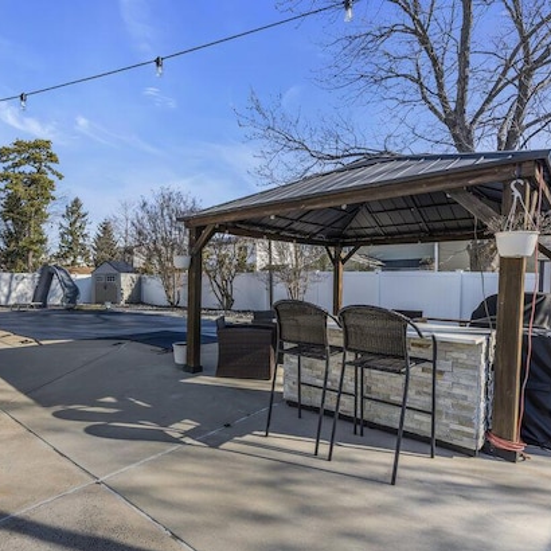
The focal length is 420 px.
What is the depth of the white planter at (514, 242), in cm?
301.8
